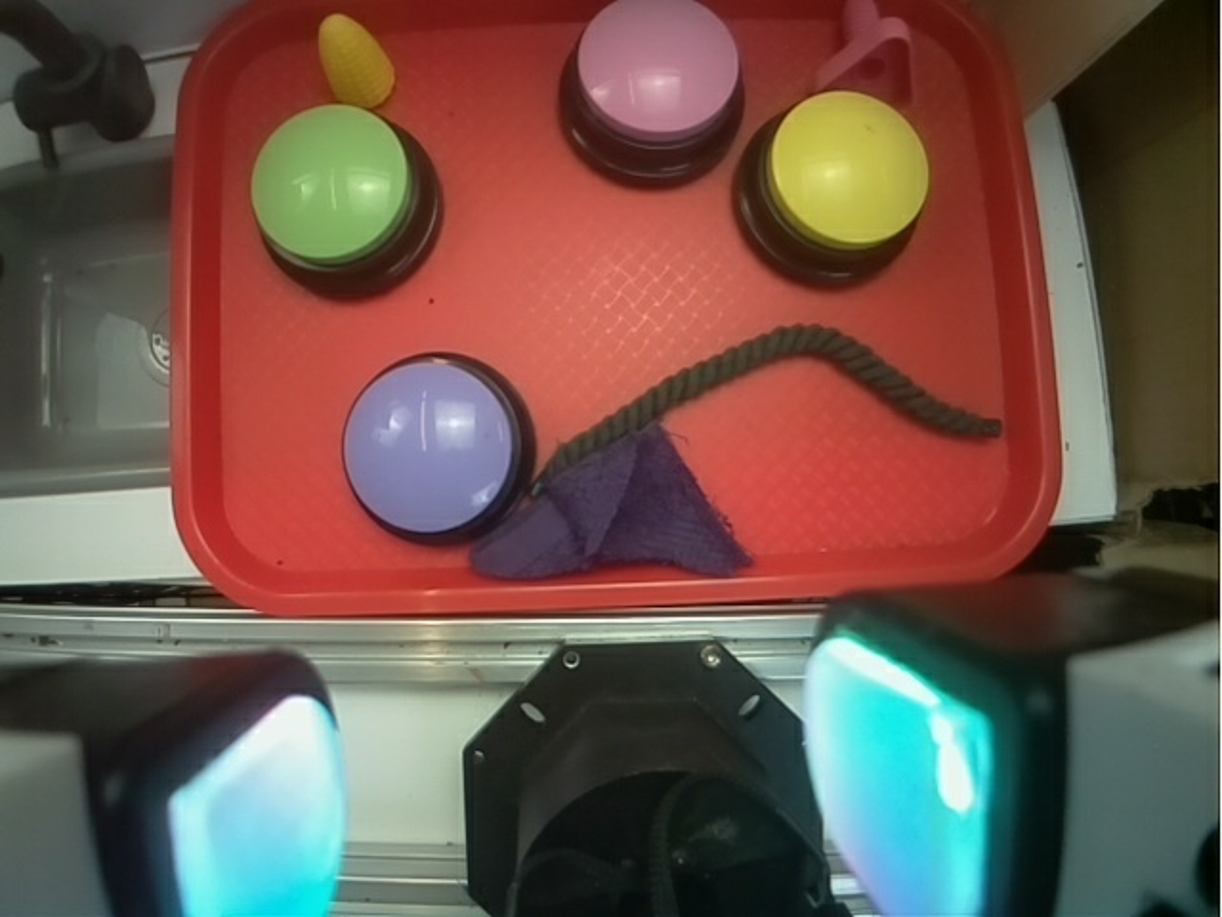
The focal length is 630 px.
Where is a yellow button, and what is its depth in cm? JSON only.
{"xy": [846, 157], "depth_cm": 27.2}
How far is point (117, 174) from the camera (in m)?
0.302
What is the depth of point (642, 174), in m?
0.295
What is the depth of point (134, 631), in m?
0.289
